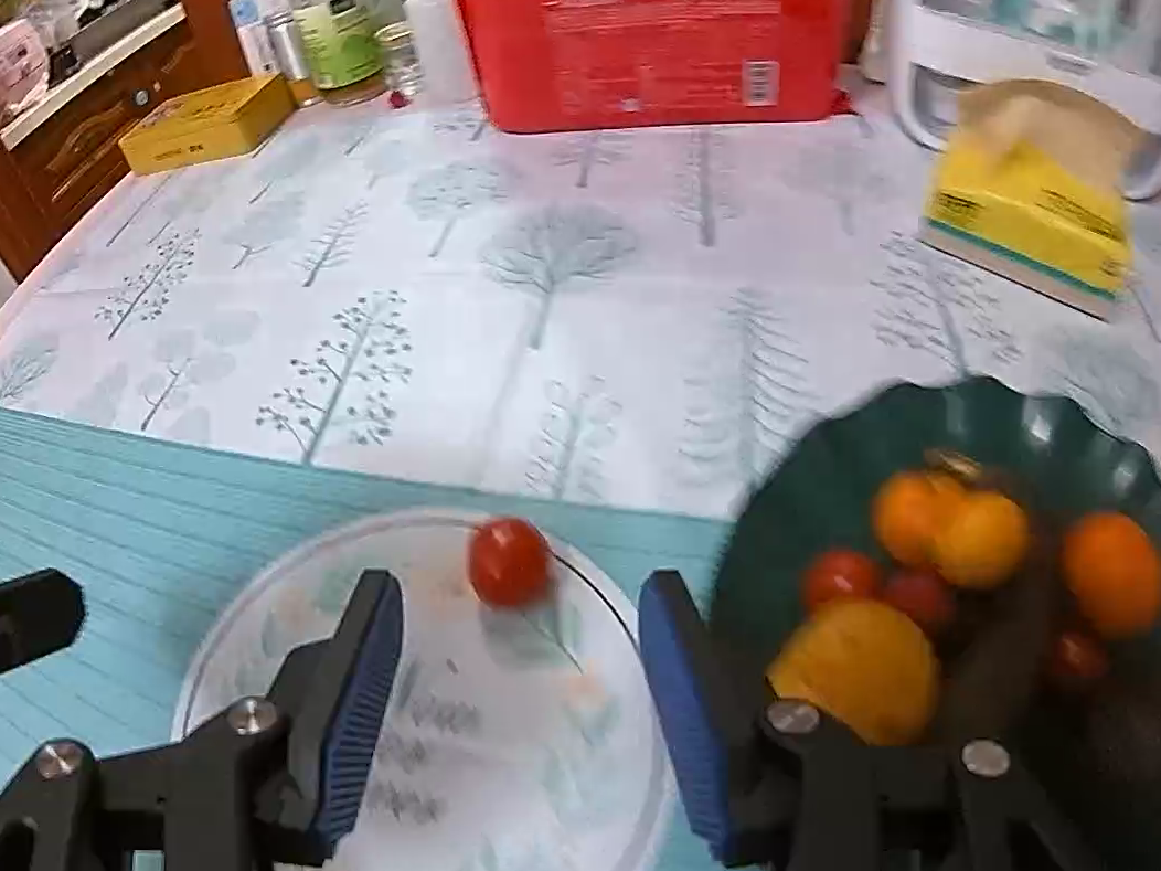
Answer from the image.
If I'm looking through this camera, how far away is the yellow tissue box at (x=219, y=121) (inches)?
approximately 22.3 inches
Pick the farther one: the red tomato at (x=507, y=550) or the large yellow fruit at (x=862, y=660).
the red tomato
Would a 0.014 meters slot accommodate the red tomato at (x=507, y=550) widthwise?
no
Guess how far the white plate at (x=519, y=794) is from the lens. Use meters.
approximately 0.206 meters
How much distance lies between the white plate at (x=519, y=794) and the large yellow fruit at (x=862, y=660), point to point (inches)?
approximately 4.8 inches
